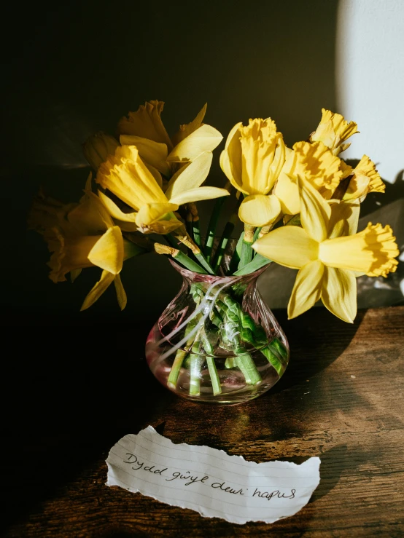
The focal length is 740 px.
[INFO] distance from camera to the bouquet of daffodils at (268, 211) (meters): 0.483
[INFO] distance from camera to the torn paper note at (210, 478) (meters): 0.522
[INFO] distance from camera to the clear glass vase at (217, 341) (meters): 0.556
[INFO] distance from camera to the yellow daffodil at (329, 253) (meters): 0.496
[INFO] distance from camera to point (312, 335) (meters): 0.676
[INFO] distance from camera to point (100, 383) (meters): 0.613
